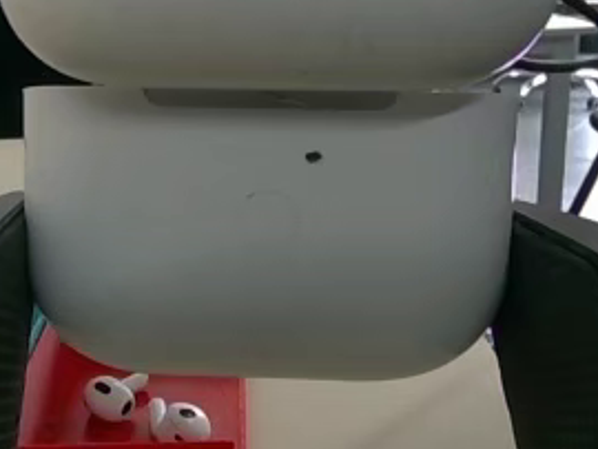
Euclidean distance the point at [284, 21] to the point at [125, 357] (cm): 4
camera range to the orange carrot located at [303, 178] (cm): Not visible.
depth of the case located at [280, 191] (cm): 9
